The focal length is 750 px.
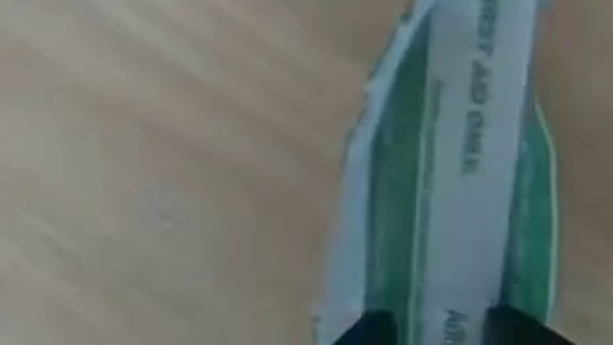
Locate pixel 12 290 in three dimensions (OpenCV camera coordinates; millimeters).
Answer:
(-45, 18, 118)

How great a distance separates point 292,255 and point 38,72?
0.04m

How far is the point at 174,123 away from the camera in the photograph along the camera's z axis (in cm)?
10.7

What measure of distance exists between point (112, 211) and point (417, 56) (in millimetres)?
50

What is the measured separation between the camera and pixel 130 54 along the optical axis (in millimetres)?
106

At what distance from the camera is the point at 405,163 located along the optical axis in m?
0.10

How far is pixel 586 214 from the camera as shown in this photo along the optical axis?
0.10m

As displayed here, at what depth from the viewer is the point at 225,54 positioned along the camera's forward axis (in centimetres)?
10.3

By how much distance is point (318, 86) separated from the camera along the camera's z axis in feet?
0.33

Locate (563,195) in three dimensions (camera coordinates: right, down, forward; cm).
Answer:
(3.5, 0.3, 9.8)

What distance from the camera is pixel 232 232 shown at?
4.29 inches

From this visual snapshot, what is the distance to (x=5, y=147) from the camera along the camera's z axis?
11.3 centimetres

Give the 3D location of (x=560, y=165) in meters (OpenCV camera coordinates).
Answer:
(0.034, -0.001, 0.097)

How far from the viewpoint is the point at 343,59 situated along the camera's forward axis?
0.328 ft

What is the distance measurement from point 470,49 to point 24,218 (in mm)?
70

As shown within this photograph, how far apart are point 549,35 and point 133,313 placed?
0.237 ft
